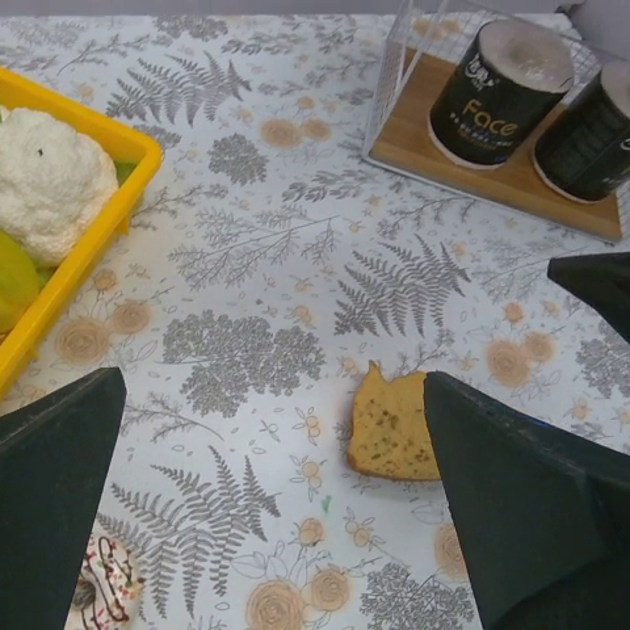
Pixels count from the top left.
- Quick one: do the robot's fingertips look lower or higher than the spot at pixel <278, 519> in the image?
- higher
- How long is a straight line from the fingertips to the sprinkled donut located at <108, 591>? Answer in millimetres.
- about 229 mm
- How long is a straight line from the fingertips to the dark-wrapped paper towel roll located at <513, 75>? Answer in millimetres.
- about 440 mm
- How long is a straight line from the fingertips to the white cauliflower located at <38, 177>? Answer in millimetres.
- about 275 mm
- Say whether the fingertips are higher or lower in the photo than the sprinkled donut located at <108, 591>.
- higher
